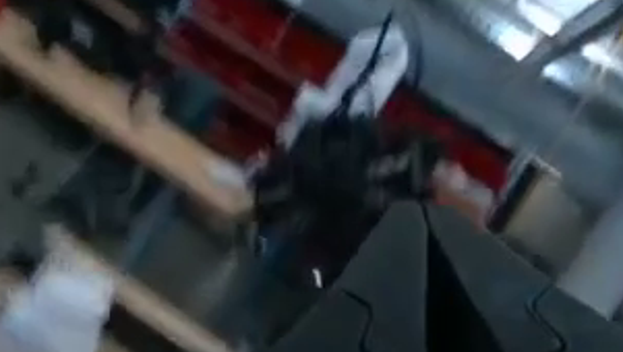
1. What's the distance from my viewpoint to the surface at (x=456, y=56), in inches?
Close to 135.8 in.
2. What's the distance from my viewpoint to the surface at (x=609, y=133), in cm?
The camera is 325.0 cm from the surface at (x=609, y=133).
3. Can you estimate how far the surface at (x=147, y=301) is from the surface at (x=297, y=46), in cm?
Estimated: 274.9 cm.
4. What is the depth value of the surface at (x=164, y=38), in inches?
139.6 in, roughly.
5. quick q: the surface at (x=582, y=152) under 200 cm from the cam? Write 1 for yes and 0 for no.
0
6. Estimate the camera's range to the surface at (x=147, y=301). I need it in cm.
Approximately 94.6 cm.
